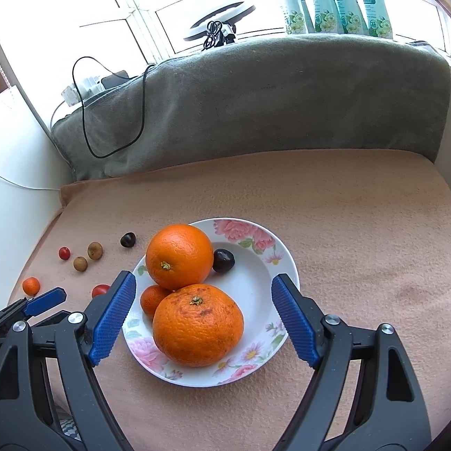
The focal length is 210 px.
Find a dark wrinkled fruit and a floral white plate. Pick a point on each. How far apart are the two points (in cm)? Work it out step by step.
Dark wrinkled fruit: pixel (224, 260), depth: about 21.9 cm
Floral white plate: pixel (261, 256), depth: about 20.7 cm
Offset across the image: about 3.6 cm
Depth offset = 21.9 - 20.7 = 1.2 cm
Total distance = sqrt(offset across the image^2 + depth offset^2) = sqrt(3.6^2 + 1.2^2) = 3.8 cm
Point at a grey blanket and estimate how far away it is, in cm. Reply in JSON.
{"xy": [311, 91], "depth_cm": 21.8}
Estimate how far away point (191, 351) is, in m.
0.131
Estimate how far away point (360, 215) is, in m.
0.204
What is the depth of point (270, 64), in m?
0.208
